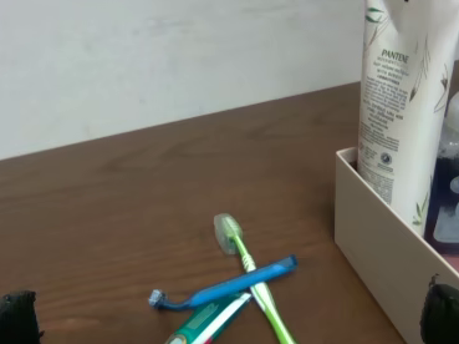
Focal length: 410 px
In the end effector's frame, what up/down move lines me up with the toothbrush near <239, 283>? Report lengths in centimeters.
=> 14.7 centimetres down.
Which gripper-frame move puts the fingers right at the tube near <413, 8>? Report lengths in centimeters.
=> 10.7 centimetres right; 5.2 centimetres up; 16.9 centimetres forward.
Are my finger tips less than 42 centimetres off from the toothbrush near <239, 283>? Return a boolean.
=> True
